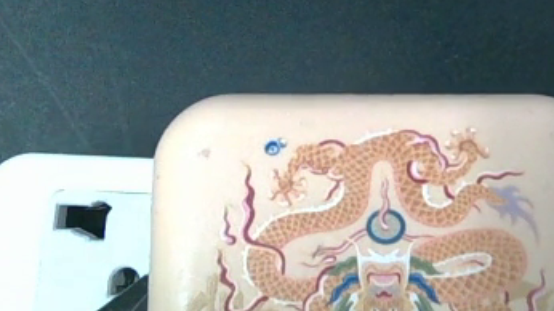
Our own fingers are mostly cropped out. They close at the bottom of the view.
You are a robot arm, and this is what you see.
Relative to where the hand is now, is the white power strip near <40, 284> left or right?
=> My answer: left.
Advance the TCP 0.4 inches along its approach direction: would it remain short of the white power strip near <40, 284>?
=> Yep.
